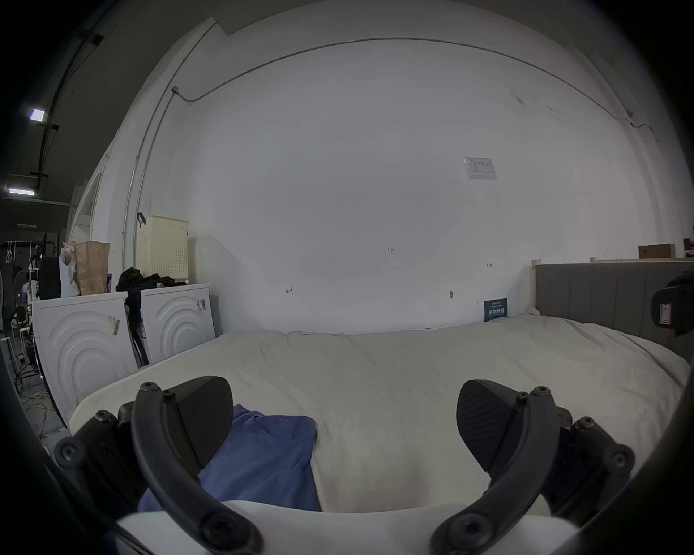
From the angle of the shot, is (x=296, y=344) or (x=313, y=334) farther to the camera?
(x=313, y=334)

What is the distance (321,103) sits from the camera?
1.168m

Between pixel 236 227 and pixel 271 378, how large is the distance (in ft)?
3.735

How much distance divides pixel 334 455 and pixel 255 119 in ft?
6.770

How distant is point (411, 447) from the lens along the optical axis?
0.288 m

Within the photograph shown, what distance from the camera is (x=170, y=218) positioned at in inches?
41.70

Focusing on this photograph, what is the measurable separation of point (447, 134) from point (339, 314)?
4.528 ft

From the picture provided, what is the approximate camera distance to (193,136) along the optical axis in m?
1.396

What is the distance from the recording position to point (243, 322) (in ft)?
4.339

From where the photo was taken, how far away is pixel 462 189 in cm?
105.9

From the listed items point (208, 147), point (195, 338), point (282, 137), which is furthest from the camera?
point (208, 147)

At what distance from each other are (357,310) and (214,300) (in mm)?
1091

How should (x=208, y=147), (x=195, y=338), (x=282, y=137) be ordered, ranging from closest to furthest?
(x=195, y=338) → (x=282, y=137) → (x=208, y=147)

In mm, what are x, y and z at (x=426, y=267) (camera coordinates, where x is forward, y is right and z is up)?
(1115, 451, 65)

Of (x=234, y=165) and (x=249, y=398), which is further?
(x=234, y=165)

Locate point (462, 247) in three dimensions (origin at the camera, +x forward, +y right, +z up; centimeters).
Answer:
(107.6, 67.5, 18.3)

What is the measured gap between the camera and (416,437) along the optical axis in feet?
1.030

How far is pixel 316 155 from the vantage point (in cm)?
119.3

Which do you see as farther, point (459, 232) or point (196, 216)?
point (196, 216)

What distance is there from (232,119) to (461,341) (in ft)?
7.779

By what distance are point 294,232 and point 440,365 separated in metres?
1.070

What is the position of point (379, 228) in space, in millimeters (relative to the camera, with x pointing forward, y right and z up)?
(1151, 186, 290)

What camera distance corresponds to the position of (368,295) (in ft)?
3.836
